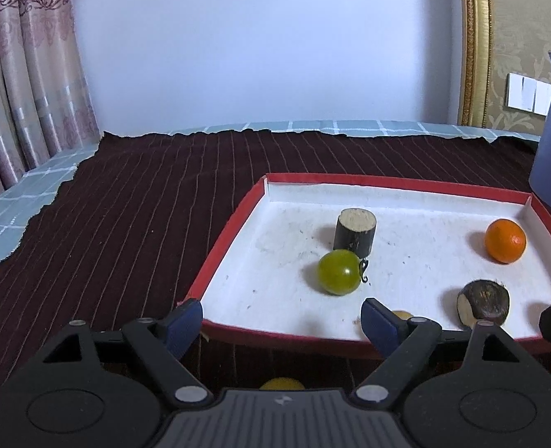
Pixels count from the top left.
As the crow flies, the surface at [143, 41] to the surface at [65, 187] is 24.2 inches.
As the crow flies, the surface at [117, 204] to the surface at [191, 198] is 4.3 inches.
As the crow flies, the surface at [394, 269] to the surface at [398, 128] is 15.8 inches.
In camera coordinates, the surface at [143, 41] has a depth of 30.9 inches.
